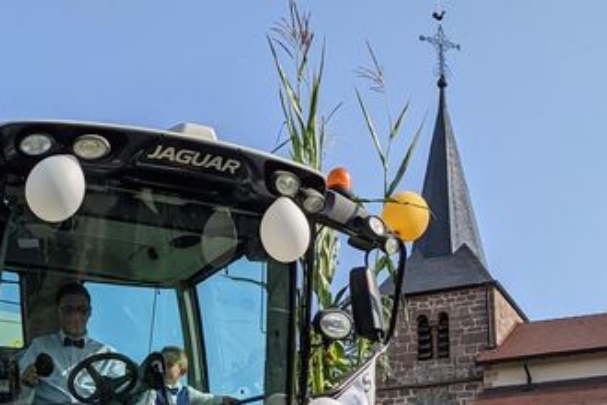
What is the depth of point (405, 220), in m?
6.74
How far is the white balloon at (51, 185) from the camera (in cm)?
535.5
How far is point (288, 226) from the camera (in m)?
5.87
